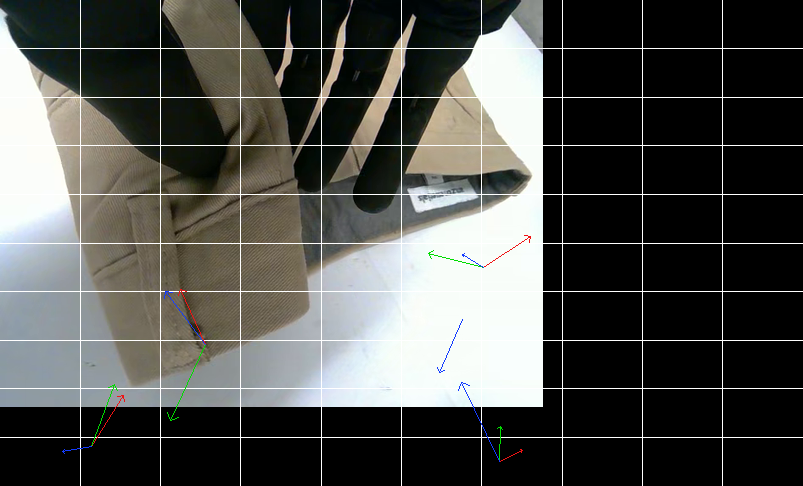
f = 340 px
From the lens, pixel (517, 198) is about 27 centimetres away.
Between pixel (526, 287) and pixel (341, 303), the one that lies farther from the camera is pixel (526, 287).
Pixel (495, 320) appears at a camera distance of 22 centimetres.
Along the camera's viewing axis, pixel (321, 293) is 19 centimetres out.
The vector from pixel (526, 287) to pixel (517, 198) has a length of 7 centimetres.
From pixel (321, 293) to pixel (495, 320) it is 13 centimetres.
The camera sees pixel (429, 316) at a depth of 20 centimetres.
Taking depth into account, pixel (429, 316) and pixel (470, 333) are 3 centimetres apart.
